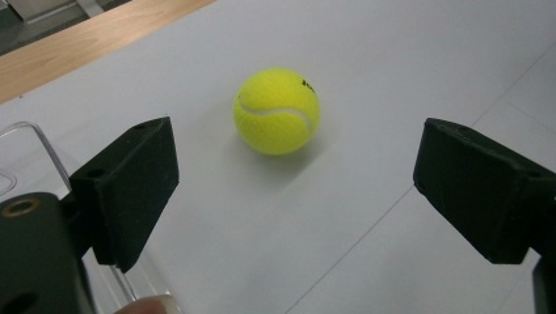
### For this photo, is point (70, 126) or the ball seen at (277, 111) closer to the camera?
It's the ball seen at (277, 111).

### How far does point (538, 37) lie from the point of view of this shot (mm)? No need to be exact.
Point (538, 37) sits about 323 mm away.

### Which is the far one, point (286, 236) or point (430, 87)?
I'd go with point (430, 87).

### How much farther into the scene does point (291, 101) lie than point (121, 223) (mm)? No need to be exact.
123 mm behind.

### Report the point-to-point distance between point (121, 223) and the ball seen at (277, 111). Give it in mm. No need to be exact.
The distance is about 135 mm.

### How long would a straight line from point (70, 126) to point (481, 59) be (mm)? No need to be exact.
That's roughly 416 mm.

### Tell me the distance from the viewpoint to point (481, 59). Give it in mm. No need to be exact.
About 304 mm.

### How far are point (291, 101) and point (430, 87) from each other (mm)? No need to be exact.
Estimated: 173 mm.

